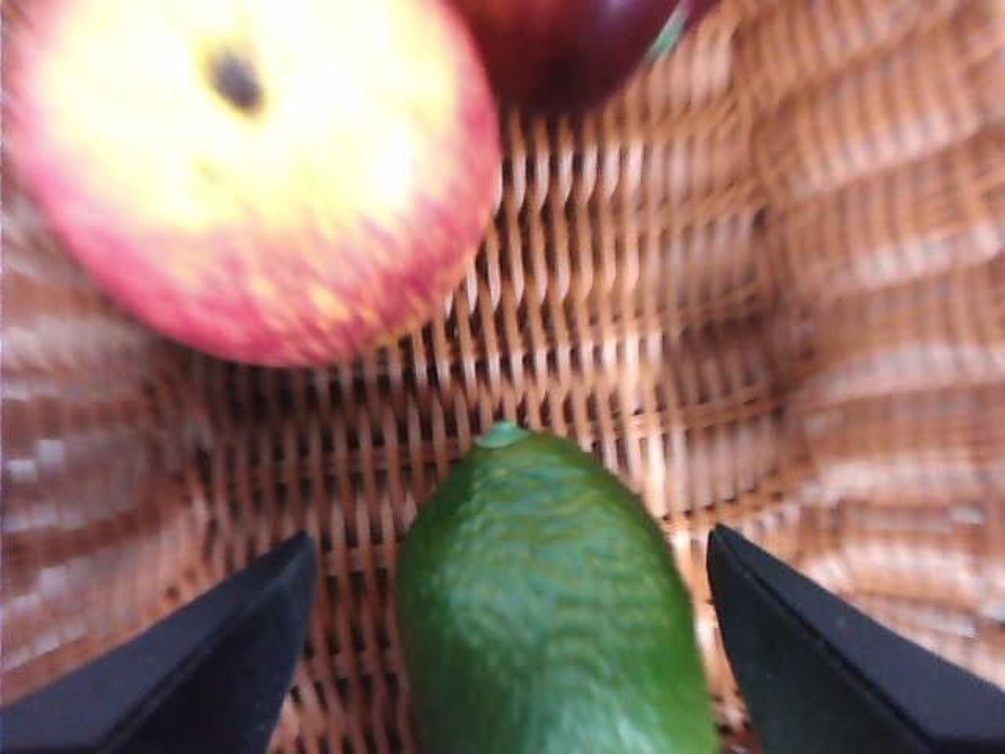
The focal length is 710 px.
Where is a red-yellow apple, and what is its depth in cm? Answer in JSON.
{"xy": [253, 175], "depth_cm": 9.5}
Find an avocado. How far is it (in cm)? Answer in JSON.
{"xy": [542, 614], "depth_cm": 10.9}
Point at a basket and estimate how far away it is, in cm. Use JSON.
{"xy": [660, 362], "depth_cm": 16.5}
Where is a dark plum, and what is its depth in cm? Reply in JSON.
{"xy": [566, 38], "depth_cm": 12.1}
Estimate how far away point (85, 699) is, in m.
0.075
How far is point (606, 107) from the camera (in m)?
0.164
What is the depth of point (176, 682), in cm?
8.1
